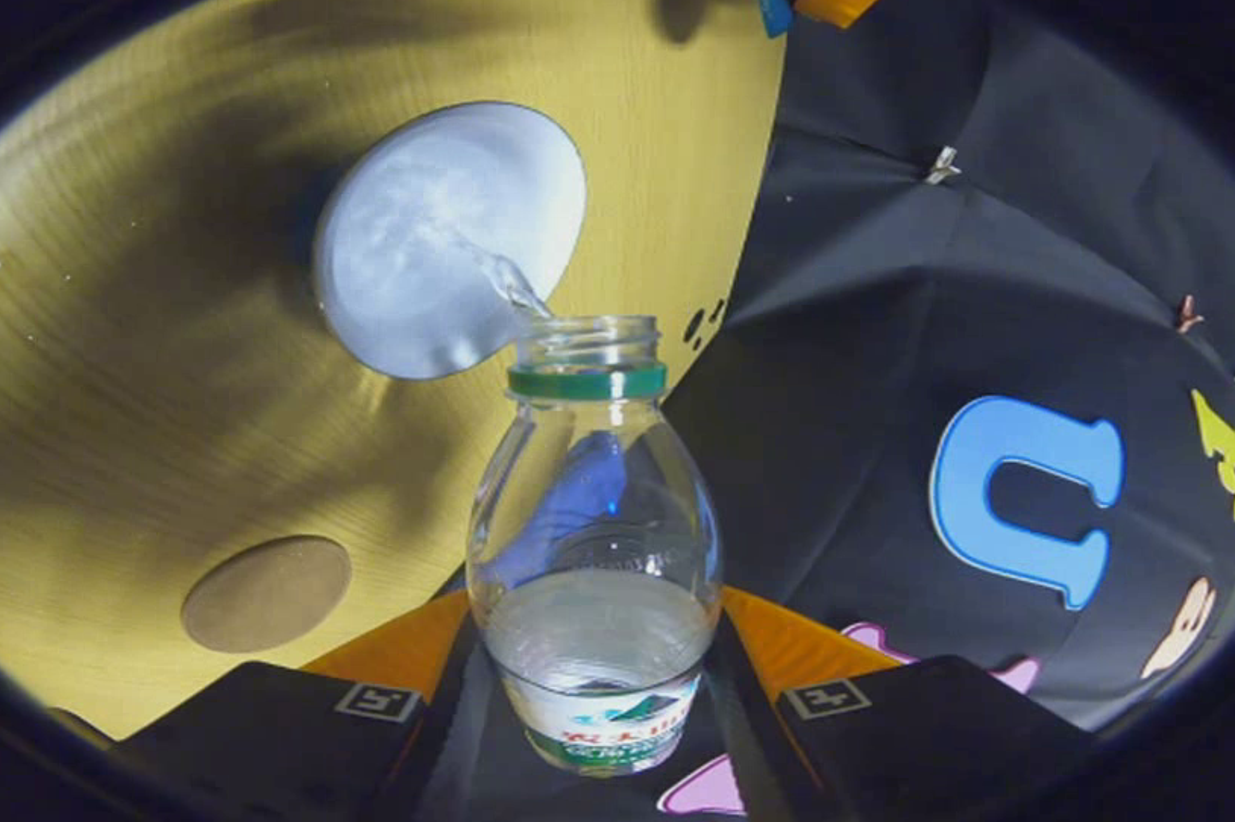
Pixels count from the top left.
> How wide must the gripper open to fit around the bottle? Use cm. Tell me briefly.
The bottle measures 5.8 centimeters across.
